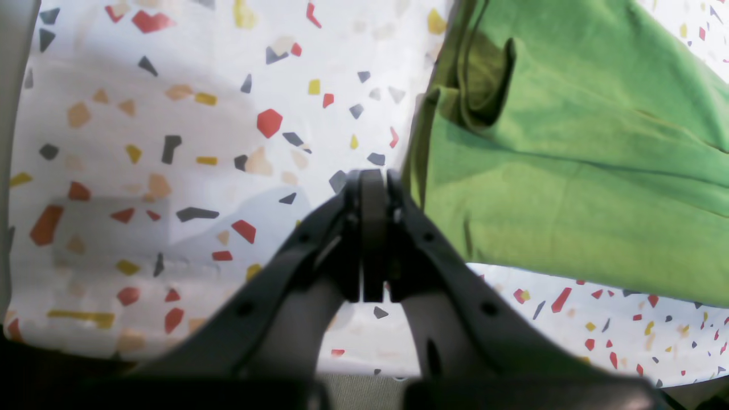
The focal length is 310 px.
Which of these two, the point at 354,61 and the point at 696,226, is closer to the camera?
the point at 354,61

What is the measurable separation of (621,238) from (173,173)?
297 mm

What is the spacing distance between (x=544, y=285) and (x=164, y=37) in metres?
0.272

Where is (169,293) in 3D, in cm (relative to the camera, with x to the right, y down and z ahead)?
(-10.6, 4.5, 16.2)

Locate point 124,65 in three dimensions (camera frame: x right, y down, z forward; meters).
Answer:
(-0.115, -0.067, 0.143)

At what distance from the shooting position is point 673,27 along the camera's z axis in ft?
0.720

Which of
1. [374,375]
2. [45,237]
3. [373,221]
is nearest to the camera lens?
[373,221]

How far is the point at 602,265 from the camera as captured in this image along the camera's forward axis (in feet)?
0.740

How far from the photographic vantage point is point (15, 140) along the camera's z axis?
0.135m

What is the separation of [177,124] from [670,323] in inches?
15.38

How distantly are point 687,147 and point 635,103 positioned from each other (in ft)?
0.161

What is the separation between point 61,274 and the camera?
0.482 ft

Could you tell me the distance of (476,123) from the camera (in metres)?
0.179

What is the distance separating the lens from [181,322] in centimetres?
16.2

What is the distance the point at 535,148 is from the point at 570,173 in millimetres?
38

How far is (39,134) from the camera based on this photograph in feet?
0.449

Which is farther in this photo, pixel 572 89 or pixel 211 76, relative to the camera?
pixel 572 89

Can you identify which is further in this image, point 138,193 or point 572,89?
point 572,89

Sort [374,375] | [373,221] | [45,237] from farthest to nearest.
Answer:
[374,375]
[45,237]
[373,221]

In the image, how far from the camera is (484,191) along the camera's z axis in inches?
7.66

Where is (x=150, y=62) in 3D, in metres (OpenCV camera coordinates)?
(-0.105, -0.069, 0.146)

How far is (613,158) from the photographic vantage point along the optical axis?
21.3 centimetres

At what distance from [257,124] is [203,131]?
1.06 inches
